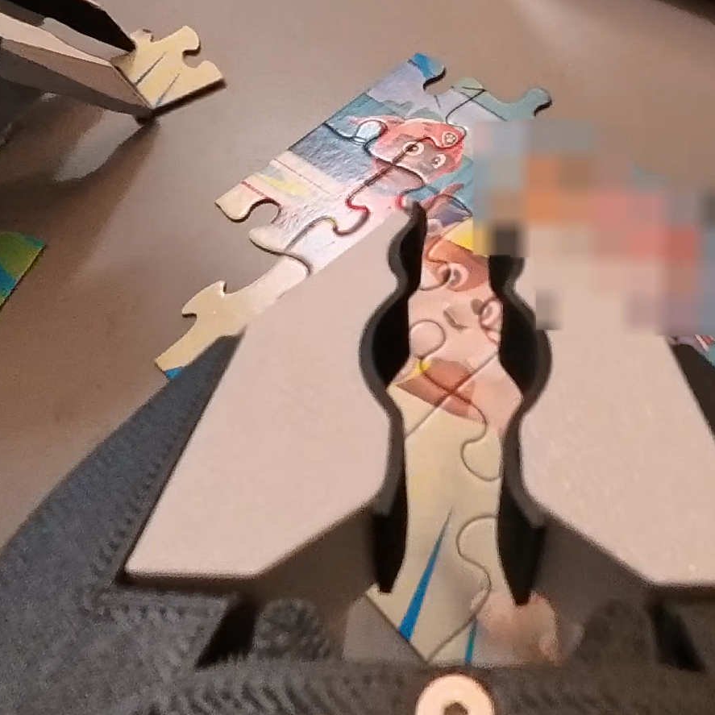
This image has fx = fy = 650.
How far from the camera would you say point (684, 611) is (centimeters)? 6.1cm
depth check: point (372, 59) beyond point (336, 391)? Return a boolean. true
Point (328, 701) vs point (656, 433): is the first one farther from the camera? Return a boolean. false
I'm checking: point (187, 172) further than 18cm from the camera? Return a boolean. true
